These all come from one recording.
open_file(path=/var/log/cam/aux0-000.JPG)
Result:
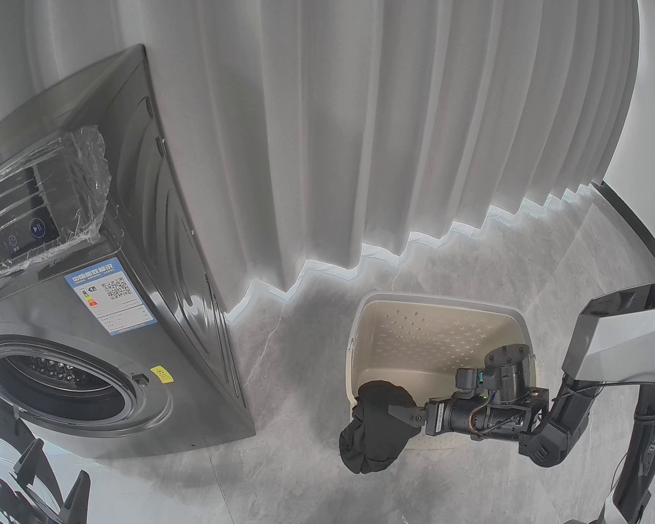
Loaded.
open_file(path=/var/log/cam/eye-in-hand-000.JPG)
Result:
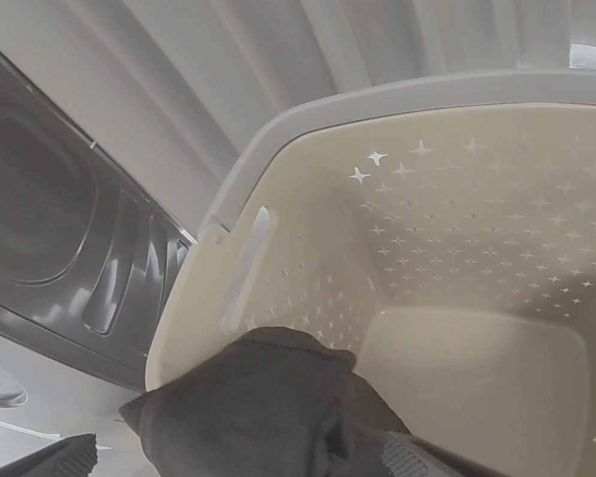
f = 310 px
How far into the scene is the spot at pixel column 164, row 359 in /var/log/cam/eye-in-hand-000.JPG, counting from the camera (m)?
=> Approximately 0.159 m.
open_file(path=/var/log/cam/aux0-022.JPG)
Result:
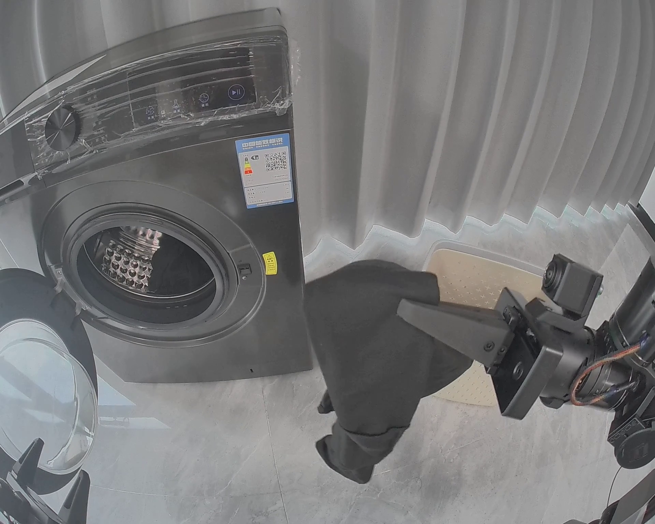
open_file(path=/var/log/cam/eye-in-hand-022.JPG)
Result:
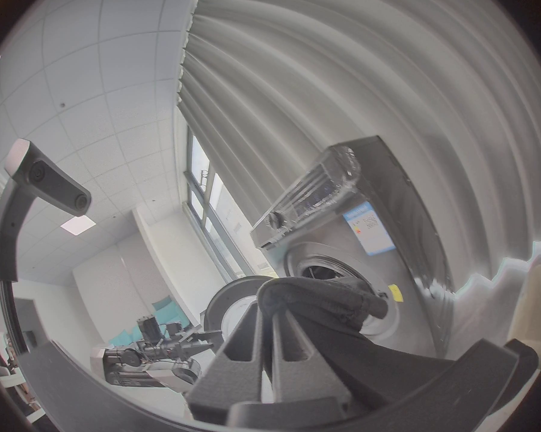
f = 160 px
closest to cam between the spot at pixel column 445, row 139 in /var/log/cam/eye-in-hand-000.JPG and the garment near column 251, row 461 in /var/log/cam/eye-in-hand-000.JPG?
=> The garment near column 251, row 461 in /var/log/cam/eye-in-hand-000.JPG.
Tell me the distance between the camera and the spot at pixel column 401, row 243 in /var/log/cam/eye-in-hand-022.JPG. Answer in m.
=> Approximately 0.253 m.
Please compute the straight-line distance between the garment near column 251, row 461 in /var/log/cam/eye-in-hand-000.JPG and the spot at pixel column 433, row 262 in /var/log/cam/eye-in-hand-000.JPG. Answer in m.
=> Approximately 0.331 m.
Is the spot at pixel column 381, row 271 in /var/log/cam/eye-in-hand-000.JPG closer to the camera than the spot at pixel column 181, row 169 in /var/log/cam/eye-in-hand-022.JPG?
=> Yes.
